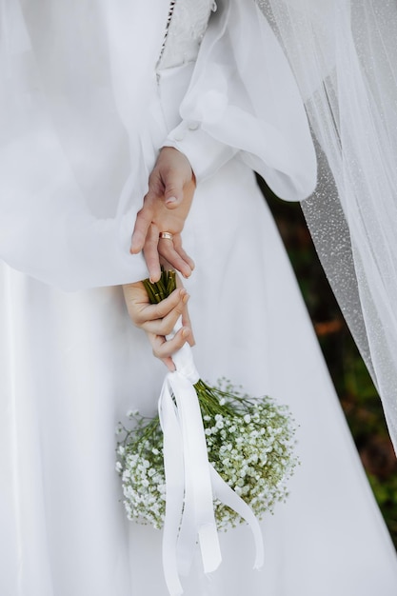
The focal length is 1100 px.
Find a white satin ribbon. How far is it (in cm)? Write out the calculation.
Position in the image: (192, 481)
Opposite edges: (179, 325), (206, 572)
Size in pixels = sqrt((206 - 179)^2 + (572 - 325)^2) = 248 px
True size ≈ 29.6 cm
Depth = focal length * true size / size in pixels = 1100 * 29.6 / 248 = 131.3 cm
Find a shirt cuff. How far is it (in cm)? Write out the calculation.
Position in the image: (200, 149)
Opposite edges: (171, 130), (222, 165)
Size in pixels = sqrt((222 - 171)^2 + (165 - 130)^2) = 62 px
True size ≈ 8.2 cm
Depth = focal length * true size / size in pixels = 1100 * 8.2 / 62 = 145.5 cm
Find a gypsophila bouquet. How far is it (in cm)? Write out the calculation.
Position in the image: (228, 447)
Opposite edges: (120, 442), (293, 453)
Size in pixels = sqrt((293 - 120)^2 + (453 - 442)^2) = 173 px
True size ≈ 21.1 cm
Depth = focal length * true size / size in pixels = 1100 * 21.1 / 173 = 134.2 cm
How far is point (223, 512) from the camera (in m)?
1.333
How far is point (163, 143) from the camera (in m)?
1.462
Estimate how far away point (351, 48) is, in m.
1.336
